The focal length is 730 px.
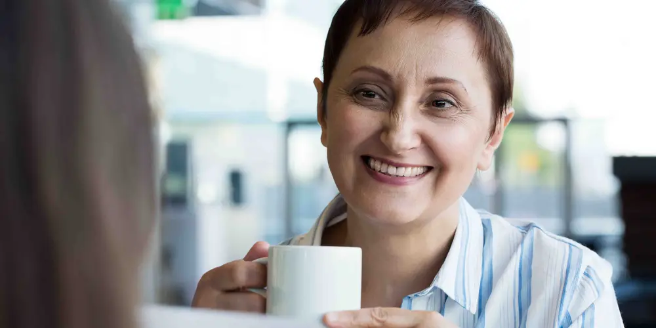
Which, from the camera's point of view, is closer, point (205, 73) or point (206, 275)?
point (206, 275)

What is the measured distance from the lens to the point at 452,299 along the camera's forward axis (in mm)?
1096

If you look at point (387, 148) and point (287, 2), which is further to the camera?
point (287, 2)

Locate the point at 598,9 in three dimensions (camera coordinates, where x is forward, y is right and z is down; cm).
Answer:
(677, 250, -143)

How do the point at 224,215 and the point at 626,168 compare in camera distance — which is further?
the point at 224,215

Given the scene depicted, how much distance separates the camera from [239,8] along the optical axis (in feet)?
20.4

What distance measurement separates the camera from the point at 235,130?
8.18 metres

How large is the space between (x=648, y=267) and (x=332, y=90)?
3.89 ft

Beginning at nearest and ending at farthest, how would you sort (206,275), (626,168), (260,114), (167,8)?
(206,275), (626,168), (167,8), (260,114)

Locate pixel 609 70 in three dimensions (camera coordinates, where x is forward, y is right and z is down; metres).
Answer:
(6.77, 2.60, -0.86)

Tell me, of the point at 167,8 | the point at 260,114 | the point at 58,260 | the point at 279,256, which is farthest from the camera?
the point at 260,114

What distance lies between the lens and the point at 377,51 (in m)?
1.10

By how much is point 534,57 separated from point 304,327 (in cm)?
676

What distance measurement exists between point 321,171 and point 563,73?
99.0 inches

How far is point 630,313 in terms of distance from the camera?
6.26ft

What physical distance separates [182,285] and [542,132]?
3540mm

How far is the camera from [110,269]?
0.38 m

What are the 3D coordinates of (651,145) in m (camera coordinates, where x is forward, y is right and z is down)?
(6.82, 3.01, -0.17)

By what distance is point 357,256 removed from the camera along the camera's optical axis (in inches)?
31.8

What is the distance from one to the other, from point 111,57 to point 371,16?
0.78 meters

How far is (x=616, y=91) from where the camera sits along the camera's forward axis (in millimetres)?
6867

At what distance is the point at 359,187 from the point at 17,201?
2.50ft

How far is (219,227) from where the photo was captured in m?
6.81
